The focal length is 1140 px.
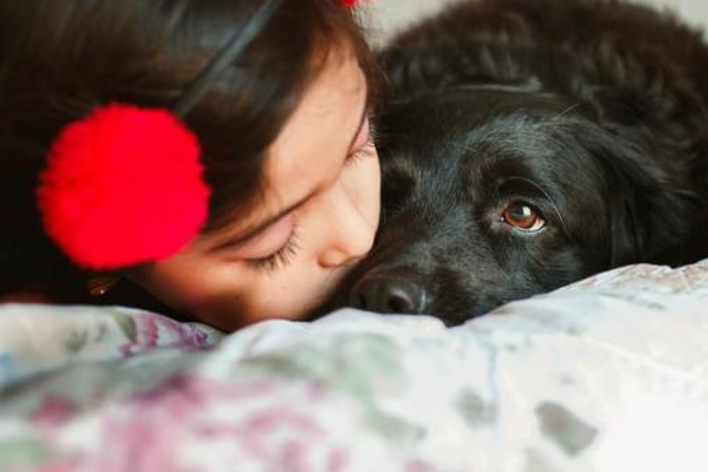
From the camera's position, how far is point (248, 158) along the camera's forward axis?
73cm

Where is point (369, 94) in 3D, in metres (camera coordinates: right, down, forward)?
(0.01, -0.11, 0.90)

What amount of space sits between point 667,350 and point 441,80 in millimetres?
834

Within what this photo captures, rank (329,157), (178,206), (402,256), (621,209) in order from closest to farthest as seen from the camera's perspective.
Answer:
(178,206)
(329,157)
(402,256)
(621,209)

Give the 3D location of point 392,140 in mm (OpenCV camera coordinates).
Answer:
(41, -101, 1196)

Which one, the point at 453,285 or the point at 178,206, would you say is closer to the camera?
the point at 178,206

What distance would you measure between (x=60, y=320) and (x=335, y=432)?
163 millimetres

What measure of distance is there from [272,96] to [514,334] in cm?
24

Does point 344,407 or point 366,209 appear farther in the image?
point 366,209

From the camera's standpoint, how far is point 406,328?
61 centimetres

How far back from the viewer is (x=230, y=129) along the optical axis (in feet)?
2.36

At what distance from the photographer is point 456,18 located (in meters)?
1.55

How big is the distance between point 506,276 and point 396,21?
2.51 ft

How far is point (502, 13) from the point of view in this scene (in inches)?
59.2

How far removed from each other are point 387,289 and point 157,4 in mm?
325

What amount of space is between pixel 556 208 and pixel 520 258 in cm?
7

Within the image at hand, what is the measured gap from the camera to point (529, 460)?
0.53m

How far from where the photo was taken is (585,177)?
1.24 metres

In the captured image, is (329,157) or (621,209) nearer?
(329,157)

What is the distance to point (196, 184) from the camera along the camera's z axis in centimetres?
67

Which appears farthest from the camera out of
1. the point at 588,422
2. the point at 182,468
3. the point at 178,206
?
the point at 178,206

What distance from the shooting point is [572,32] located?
56.9 inches

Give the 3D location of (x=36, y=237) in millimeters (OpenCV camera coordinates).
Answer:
(-223, 1, 804)
